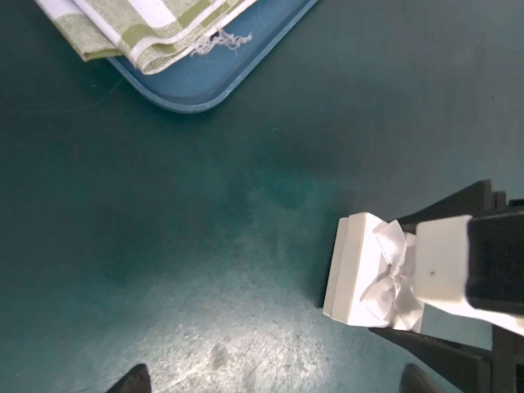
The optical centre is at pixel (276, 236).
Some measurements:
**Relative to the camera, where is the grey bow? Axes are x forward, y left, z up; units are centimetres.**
(18.6, -7.9, -4.4)

